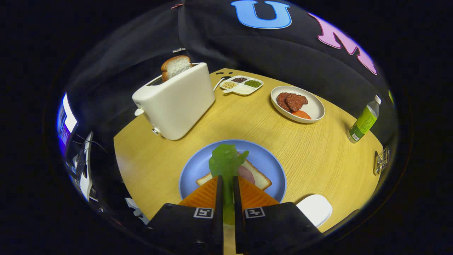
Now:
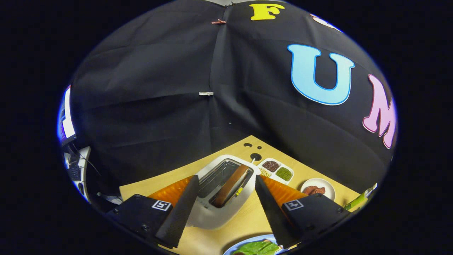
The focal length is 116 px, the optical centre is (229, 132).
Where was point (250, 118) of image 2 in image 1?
[220, 56]
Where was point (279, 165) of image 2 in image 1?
[248, 79]
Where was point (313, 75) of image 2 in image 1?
[255, 14]
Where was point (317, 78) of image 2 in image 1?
[259, 15]
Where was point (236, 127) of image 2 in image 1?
[210, 66]
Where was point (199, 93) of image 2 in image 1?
[173, 51]
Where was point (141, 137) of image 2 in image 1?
hidden
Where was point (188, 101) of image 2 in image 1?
[165, 59]
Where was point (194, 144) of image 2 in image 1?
hidden
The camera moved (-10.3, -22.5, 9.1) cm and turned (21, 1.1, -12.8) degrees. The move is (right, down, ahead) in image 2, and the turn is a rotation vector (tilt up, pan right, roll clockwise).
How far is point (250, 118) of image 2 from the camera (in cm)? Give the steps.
In image 1: (220, 56)
Lens distortion: too large to triangulate
Estimated depth ≈ 70.2 cm
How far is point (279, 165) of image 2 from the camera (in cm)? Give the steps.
In image 1: (248, 79)
Lens distortion: too large to triangulate
Estimated depth ≈ 44.0 cm
